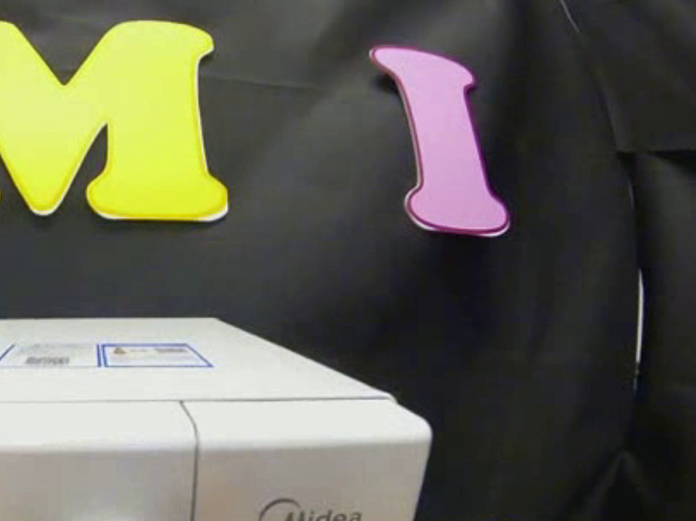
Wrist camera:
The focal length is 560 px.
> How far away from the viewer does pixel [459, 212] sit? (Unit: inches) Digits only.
27.4
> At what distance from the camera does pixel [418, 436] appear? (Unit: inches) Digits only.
5.8
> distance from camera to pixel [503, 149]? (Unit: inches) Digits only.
29.7
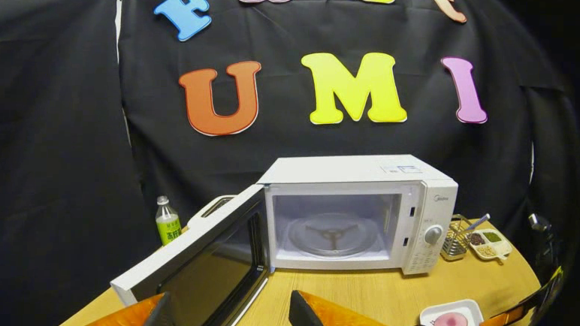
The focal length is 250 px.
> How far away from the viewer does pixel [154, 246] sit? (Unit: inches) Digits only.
33.1
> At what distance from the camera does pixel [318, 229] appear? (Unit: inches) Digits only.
24.3
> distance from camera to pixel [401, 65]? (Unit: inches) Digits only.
29.3
